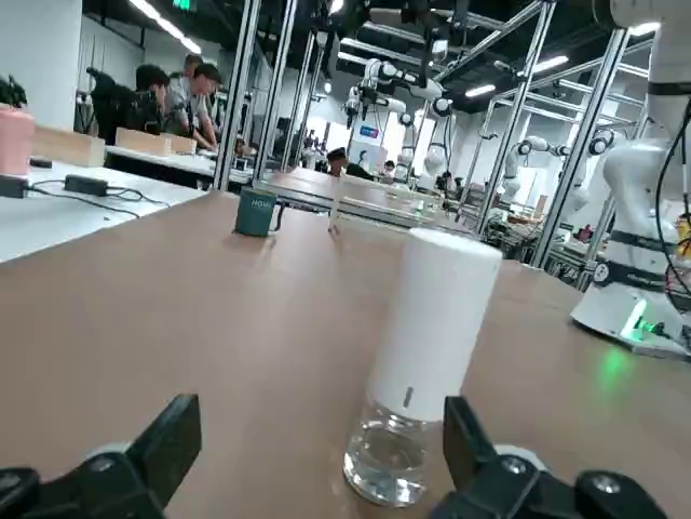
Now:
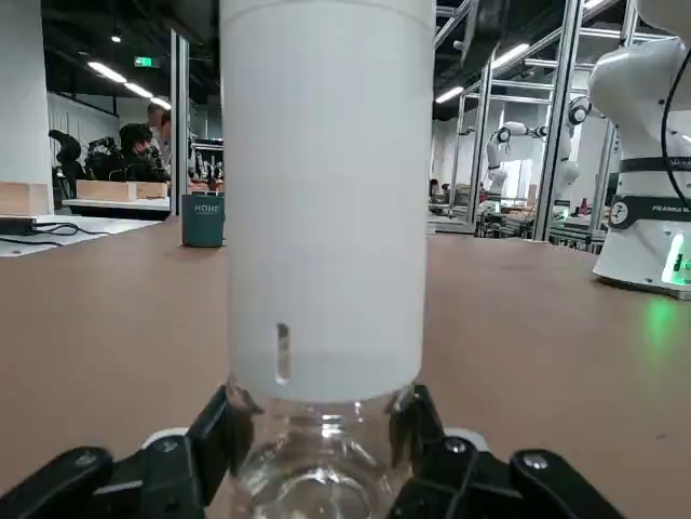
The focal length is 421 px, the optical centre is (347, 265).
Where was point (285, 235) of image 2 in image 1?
[416, 354]
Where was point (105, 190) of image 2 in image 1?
[141, 142]
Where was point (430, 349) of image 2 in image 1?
hidden
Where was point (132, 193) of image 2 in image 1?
[166, 147]
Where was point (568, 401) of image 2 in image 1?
[522, 423]
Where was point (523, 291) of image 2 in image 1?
[510, 325]
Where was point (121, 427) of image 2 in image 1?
[260, 397]
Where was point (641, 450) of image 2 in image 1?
[556, 460]
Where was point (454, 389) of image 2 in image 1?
hidden
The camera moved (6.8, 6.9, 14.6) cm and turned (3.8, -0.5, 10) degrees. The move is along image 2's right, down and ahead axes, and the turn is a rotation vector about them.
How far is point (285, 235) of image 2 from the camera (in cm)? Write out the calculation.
In image 1: (416, 354)
Lens distortion: small
With the camera's turn undone = (416, 354) rotated by (-3.8, 0.5, -10) degrees = (438, 370)
Shift in x = 438 - 285 = 153 px
Pixels from centre = 438 - 347 = 91 px
Depth = (focal length * move right - pixels from centre * move ahead) / shift = (421 * 6.8 - 91 * 14.6) / 153 = (2862.8 - 1328.6) / 153 = 1534.2 / 153 = 10.0 cm
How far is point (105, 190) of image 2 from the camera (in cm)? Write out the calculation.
In image 1: (141, 142)
Lens distortion: small
With the camera's turn undone = (141, 142) rotated by (-3.8, 0.5, -10) degrees = (133, 208)
Shift in x = 133 - 105 = 28 px
Pixels from centre = 133 - 347 = -214 px
Depth = (focal length * move right - pixels from centre * move ahead) / shift = (421 * 6.8 - (-214) * 14.6) / 28 = (2862.8 - (-3124.4)) / 28 = 5987.2 / 28 = 213.8 cm
